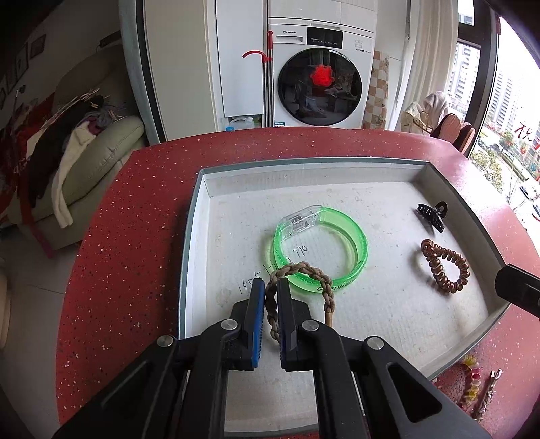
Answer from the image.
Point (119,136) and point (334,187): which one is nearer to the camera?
Point (334,187), it seems.

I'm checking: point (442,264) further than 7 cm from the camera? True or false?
true

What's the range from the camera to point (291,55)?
About 78.4 cm.

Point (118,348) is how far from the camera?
Somewhere near 11.1 cm.

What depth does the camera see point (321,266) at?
About 15.4 cm.

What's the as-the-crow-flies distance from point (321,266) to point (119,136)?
Best guess: 84.8 cm.

